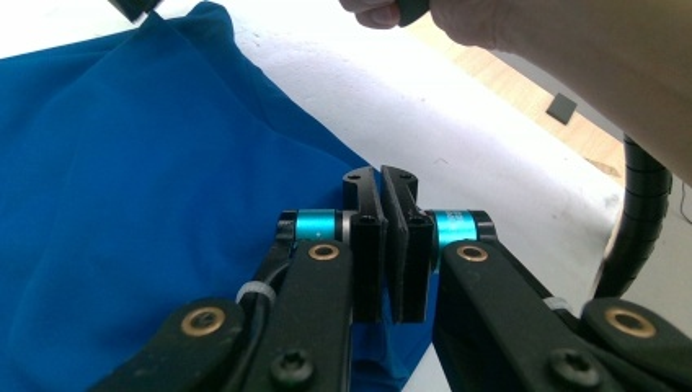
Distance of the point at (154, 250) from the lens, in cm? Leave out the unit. 12.1
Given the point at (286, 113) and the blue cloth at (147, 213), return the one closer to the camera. blue cloth at (147, 213)
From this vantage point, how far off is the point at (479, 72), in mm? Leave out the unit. 289
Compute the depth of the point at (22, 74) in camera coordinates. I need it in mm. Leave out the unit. 157
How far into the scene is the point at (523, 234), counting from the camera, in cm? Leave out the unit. 18.7
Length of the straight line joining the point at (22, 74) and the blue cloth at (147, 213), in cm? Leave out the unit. 9.7
